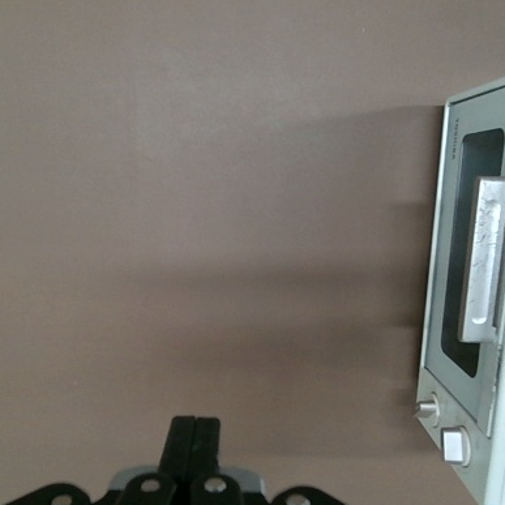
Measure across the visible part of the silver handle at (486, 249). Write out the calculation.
Physical size: about 12.9 cm
Edge pixels: (475, 341), (496, 178)
Size in pixels = sqrt((496 - 475)^2 + (341 - 178)^2) = 164 px
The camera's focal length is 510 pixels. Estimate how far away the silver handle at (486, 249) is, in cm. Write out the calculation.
Distance = focal length * physical size / size in pixels = 510 * 12.9 / 164 = 40.1 cm
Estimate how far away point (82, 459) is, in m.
0.639
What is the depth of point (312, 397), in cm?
61.8
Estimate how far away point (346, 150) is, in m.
0.567
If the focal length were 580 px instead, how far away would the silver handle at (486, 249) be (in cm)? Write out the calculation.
Distance = focal length * physical size / size in pixels = 580 * 12.9 / 164 = 45.6 cm
